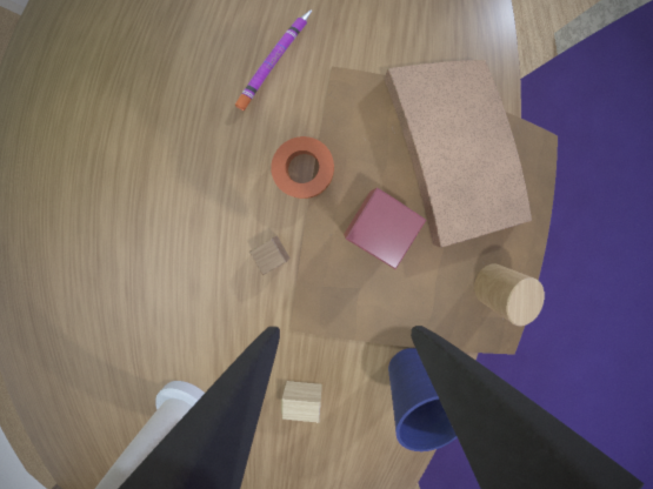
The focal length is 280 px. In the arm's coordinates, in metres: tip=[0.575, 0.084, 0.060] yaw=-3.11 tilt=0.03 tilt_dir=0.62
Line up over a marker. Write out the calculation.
Marker: pixel (271, 61)
Where the gripper would land: (340, 267)
Gap right in the picture: about -0.074 m
Gap up in the picture: about 0.218 m
Picture right, in the arm's axes = (cos(yaw), sin(yaw)) = (cos(-3.11), sin(-3.11)) = (-1.000, -0.032)
Picture up, in the arm's axes = (-sin(yaw), cos(yaw)) = (0.032, -1.000)
Move = gap right * picture right + gap up * picture up = -0.074 * (-1.000, -0.032) + 0.218 * (0.032, -1.000) = (0.081, -0.216) m
Goal = tip + move = (0.575, 0.084) + (0.081, -0.216) = (0.656, -0.132) m
Distance to move = sqrt(0.081^2 + (-0.216)^2) = 0.231 m
Already lined up (within 0.02 m)? 0.231 >= 0.02, so no
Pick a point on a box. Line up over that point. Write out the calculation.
Box: pixel (459, 148)
Where the gripper would land: (340, 267)
Gap right in the picture: about 0.113 m
Gap up in the picture: about 0.122 m
Picture right, in the arm's axes = (cos(yaw), sin(yaw)) = (cos(-3.11), sin(-3.11)) = (-1.000, -0.032)
Picture up, in the arm's axes = (-sin(yaw), cos(yaw)) = (0.032, -1.000)
Move = gap right * picture right + gap up * picture up = 0.113 * (-1.000, -0.032) + 0.122 * (0.032, -1.000) = (-0.109, -0.126) m
Goal = tip + move = (0.575, 0.084) + (-0.109, -0.126) = (0.466, -0.042) m
Distance to move = sqrt((-0.109)^2 + (-0.126)^2) = 0.167 m
Already lined up (within 0.02 m)? 0.167 >= 0.02, so no
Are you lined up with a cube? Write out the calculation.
Cube: pixel (384, 227)
Where the gripper would land: (340, 267)
Gap right in the picture: about 0.034 m
Gap up in the picture: about 0.044 m
Picture right, in the arm's axes = (cos(yaw), sin(yaw)) = (cos(-3.11), sin(-3.11)) = (-1.000, -0.032)
Picture up, in the arm's axes = (-sin(yaw), cos(yaw)) = (0.032, -1.000)
Move = gap right * picture right + gap up * picture up = 0.034 * (-1.000, -0.032) + 0.044 * (0.032, -1.000) = (-0.033, -0.045) m
Goal = tip + move = (0.575, 0.084) + (-0.033, -0.045) = (0.542, 0.039) m
Distance to move = sqrt((-0.033)^2 + (-0.045)^2) = 0.056 m
Lined up (within 0.02 m)? 0.056 >= 0.02, so no
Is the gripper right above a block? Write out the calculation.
Block: pixel (270, 255)
Where the gripper would land: (340, 267)
Gap right in the picture: about -0.067 m
Gap up in the picture: about 0.015 m
Picture right, in the arm's axes = (cos(yaw), sin(yaw)) = (cos(-3.11), sin(-3.11)) = (-1.000, -0.032)
Picture up, in the arm's axes = (-sin(yaw), cos(yaw)) = (0.032, -1.000)
Move = gap right * picture right + gap up * picture up = -0.067 * (-1.000, -0.032) + 0.015 * (0.032, -1.000) = (0.067, -0.013) m
Goal = tip + move = (0.575, 0.084) + (0.067, -0.013) = (0.642, 0.071) m
Distance to move = sqrt(0.067^2 + (-0.013)^2) = 0.068 m
Lined up (within 0.02 m)? 0.068 >= 0.02, so no
